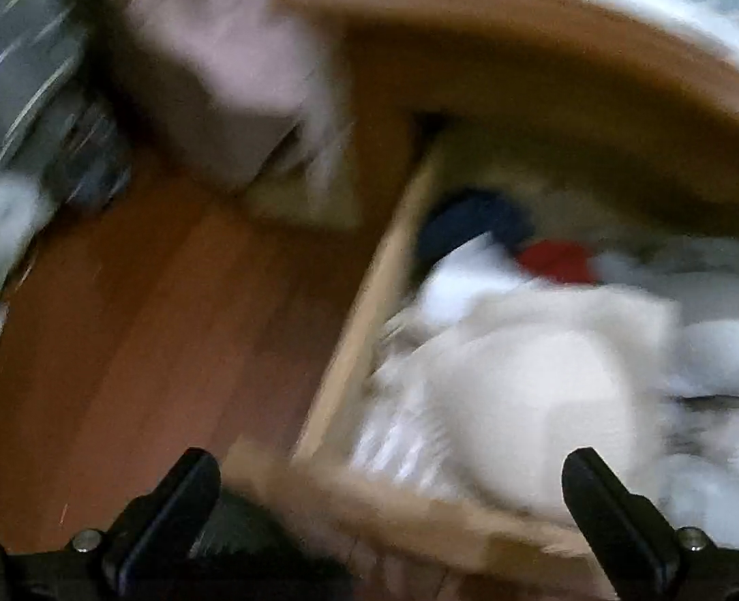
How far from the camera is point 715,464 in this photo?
7.57 inches

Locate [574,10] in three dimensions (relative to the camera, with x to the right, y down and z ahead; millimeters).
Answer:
(72, -108, 113)

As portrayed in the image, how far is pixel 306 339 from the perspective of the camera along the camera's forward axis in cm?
59.4

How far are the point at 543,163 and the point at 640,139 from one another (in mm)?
176

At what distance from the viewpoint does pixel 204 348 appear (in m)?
0.597

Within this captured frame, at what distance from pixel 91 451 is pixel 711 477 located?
2.480ft

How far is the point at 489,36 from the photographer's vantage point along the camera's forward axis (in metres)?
0.129

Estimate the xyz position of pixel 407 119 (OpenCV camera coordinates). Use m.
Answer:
(0.020, -0.100, 0.217)

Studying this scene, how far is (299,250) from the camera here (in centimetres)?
66.9

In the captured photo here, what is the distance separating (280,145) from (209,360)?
32.2cm

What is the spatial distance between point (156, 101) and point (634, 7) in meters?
0.776

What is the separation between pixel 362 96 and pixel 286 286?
17.82 inches

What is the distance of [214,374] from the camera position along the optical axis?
577 millimetres

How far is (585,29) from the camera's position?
4.47 inches

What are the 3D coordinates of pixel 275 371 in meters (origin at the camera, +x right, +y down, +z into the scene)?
(-0.133, 0.098, 0.573)

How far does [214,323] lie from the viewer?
61.8cm

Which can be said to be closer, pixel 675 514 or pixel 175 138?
pixel 675 514

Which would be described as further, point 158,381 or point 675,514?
point 158,381

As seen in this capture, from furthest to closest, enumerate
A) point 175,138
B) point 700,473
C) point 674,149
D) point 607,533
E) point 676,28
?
point 175,138 → point 700,473 → point 674,149 → point 676,28 → point 607,533

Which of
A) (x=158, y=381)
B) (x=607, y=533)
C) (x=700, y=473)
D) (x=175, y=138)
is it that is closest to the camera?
(x=607, y=533)

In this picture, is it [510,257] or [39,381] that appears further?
[39,381]

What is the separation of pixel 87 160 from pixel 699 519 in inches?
38.31

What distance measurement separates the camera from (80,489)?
498 millimetres
